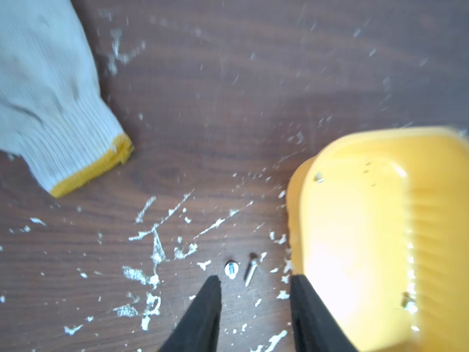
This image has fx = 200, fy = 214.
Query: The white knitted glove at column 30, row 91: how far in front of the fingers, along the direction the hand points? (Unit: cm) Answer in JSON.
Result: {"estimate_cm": 10.0}
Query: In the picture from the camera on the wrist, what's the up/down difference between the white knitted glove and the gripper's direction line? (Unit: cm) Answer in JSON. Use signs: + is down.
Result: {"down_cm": -7.2}
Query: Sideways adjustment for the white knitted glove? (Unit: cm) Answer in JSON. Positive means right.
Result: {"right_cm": -17.2}
